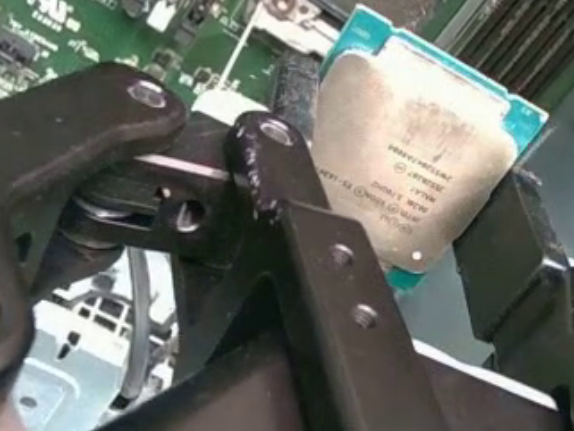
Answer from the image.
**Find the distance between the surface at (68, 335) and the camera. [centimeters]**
25.6 centimeters

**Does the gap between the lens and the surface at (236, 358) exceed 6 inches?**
nope

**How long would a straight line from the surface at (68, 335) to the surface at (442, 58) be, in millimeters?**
177 millimeters

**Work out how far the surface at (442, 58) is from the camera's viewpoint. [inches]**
5.3 inches

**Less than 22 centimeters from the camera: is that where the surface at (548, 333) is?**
yep

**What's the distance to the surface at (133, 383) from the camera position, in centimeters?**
27.3 centimeters

